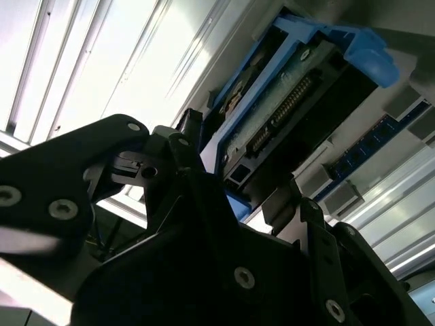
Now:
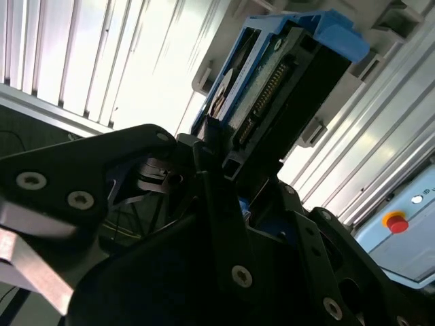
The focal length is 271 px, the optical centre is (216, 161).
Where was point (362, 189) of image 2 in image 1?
hidden
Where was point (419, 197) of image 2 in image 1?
out of view
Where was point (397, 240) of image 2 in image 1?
out of view
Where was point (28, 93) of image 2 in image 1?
out of view
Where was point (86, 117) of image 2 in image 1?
[12, 131]
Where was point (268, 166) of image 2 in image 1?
moved
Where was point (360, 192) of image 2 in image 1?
hidden
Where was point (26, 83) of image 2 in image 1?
out of view
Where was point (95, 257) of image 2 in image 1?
on the gripper
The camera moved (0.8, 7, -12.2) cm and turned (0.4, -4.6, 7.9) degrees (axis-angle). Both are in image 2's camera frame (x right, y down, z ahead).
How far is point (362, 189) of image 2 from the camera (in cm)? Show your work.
Same point in image 1: hidden, so can't triangulate
Estimated depth ≈ 48.1 cm
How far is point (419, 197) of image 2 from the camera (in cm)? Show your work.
Same point in image 1: out of view, so can't triangulate
Estimated depth ≈ 42.9 cm
